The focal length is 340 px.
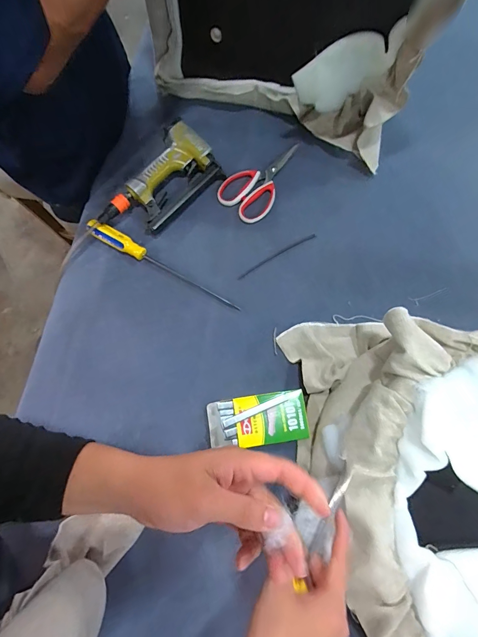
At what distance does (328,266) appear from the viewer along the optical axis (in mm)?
618

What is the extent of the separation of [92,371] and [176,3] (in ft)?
1.991

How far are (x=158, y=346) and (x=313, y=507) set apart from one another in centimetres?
38.7

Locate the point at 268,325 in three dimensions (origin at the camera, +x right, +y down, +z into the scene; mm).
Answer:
(52, 12, 587)

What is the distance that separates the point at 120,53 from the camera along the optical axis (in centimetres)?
54.8

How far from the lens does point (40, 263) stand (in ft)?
4.594

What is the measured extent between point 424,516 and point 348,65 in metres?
0.623

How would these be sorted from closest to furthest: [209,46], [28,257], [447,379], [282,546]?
[282,546], [447,379], [209,46], [28,257]

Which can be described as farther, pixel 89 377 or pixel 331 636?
pixel 89 377

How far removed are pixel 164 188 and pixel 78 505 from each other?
20.49 inches

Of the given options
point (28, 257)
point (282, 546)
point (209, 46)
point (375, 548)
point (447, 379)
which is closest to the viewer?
point (282, 546)

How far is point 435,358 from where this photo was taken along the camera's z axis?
0.426 metres

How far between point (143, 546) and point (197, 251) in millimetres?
480

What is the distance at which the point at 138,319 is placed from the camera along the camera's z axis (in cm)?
59.2

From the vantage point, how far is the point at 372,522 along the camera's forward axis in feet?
1.249

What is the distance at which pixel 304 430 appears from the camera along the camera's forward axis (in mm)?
517

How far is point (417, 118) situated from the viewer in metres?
0.658

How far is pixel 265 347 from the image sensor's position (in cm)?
57.8

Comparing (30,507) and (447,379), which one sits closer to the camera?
(30,507)

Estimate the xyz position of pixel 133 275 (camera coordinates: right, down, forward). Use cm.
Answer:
(-18.7, -7.5, 60.0)

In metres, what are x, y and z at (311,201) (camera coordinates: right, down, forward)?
(0.134, -0.217, 0.630)

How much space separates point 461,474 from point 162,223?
1.862 feet

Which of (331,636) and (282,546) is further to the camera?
(331,636)
